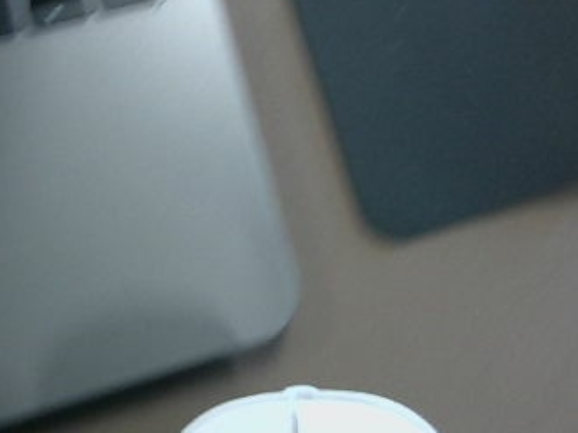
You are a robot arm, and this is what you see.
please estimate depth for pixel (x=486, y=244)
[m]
around 0.235 meters
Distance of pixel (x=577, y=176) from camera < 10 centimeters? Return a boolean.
false
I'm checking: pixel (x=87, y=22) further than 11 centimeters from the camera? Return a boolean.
true
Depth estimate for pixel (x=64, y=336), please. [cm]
around 21.1 centimeters
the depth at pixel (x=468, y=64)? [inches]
around 9.6 inches
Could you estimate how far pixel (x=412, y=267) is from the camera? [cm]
around 23.1 centimeters
